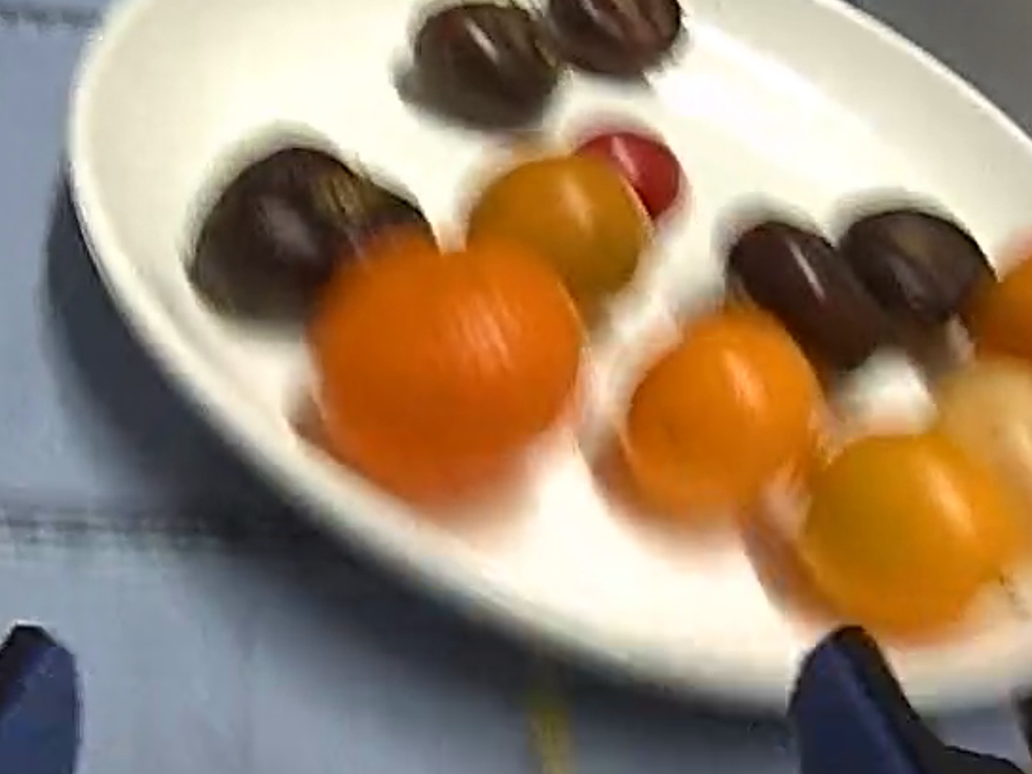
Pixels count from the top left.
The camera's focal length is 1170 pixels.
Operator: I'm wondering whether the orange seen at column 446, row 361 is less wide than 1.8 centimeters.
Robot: Nope
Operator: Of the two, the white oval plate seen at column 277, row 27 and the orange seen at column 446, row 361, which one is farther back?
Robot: That would be the white oval plate.
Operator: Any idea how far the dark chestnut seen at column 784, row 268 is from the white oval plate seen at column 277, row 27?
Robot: About 14 centimeters.
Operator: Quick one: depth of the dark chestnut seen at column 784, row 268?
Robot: Close to 22 centimeters.
